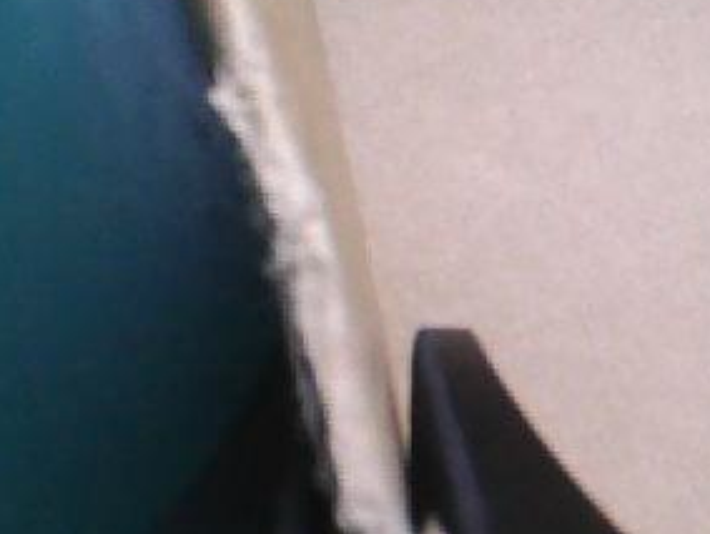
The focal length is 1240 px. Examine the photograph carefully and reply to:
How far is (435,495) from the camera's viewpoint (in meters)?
0.094

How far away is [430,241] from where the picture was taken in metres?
0.174

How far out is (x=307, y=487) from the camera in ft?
0.297

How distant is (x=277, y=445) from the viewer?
96mm

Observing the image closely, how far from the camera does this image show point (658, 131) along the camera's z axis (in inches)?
6.94

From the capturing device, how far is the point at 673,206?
177mm
